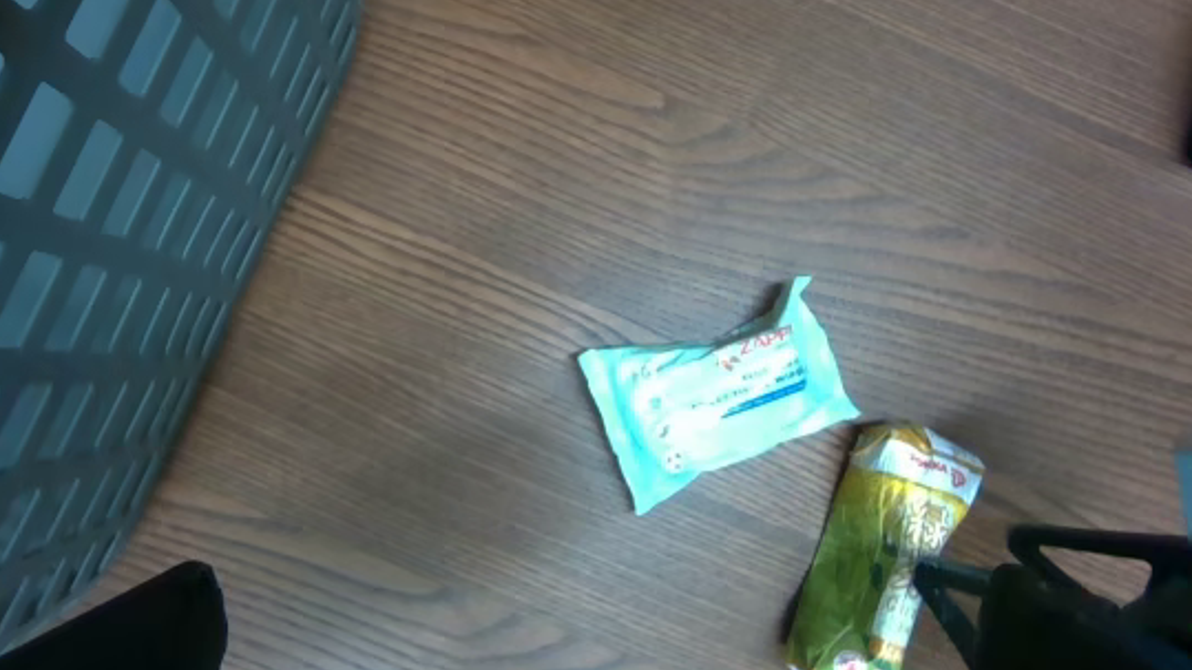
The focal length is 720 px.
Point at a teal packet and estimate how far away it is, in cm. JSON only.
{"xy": [702, 403], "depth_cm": 35.0}
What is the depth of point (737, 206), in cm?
38.8
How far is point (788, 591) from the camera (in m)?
0.380
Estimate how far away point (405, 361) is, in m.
0.367
